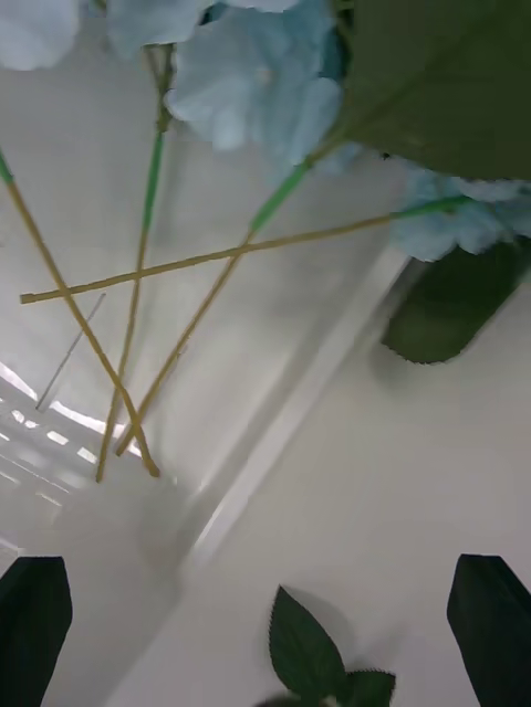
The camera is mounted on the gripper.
Guess how far the spot at [54, 478] is from the lens. I need it in centimetres. Number only.
24.1
Does the gap between the lens and the spot at [342, 533] exceed 40 centimeters?
No
The spot at [89, 224] and the spot at [354, 503]: which is further from the camera?
spot at [354, 503]
the depth at the spot at [460, 412]? I need it in centimetres. Number only.
26.5
Estimate how far the spot at [342, 533] lies from the spot at [54, 478] in the physical scene. I need it in centimetres. Number only.
17.4
how far apart the spot at [354, 503] and the spot at [404, 660]
I need it in centimetres. Number only.
12.0
